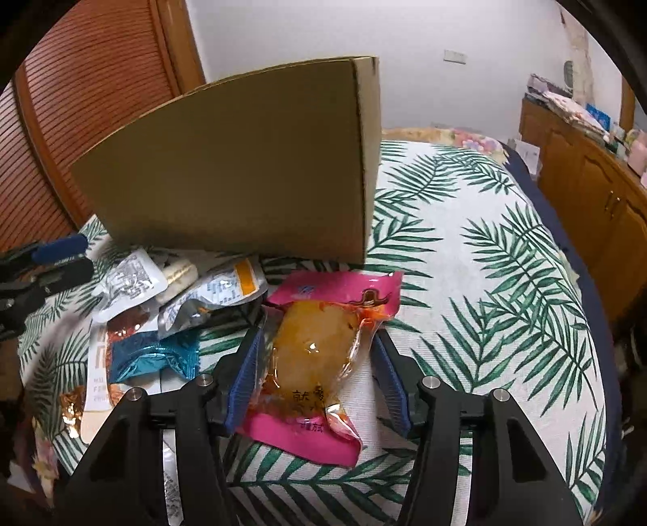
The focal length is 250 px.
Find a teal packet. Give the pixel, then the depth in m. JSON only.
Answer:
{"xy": [149, 356], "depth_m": 0.113}

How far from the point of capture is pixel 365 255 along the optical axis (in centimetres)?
16.0

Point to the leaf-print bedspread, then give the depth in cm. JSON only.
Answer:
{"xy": [485, 263], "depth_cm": 14.8}

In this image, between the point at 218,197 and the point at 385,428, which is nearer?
the point at 385,428

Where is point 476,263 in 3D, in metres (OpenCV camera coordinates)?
(0.113, -0.003, 0.149)

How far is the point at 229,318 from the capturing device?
150 millimetres

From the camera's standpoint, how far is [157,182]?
5.62 inches

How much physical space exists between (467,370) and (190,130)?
0.644 feet

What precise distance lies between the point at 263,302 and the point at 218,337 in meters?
0.036

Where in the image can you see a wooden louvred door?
(81, 101)

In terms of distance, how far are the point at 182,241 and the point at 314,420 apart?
0.180 m

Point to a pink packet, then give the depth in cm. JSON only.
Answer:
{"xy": [316, 344], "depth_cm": 9.5}

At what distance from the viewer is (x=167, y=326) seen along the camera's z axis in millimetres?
120

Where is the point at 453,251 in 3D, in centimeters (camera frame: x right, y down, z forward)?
(9.9, -1.2, 16.0)

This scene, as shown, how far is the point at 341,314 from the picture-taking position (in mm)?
106

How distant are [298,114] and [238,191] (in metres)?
0.062

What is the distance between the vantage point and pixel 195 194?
5.75 inches

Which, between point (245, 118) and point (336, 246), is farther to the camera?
point (336, 246)

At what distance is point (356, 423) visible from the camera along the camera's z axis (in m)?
0.100

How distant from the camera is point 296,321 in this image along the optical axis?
4.09 inches

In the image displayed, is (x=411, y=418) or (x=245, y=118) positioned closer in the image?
(x=411, y=418)
